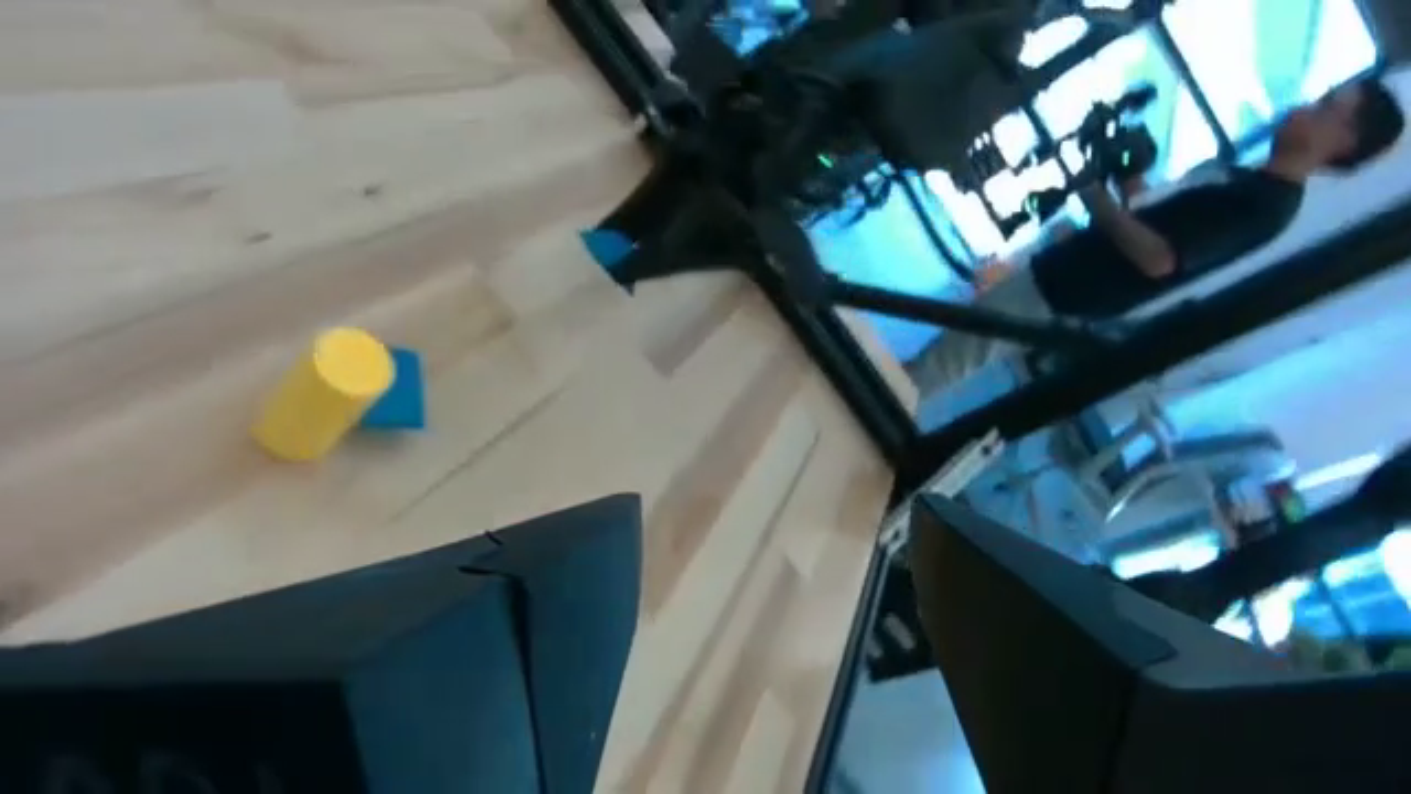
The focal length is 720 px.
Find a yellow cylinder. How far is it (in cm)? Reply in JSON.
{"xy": [336, 382], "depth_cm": 25.8}
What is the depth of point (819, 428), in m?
0.651
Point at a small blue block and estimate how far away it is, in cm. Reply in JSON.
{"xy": [400, 409], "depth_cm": 31.9}
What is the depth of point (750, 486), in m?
0.530
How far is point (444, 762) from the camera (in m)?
0.045
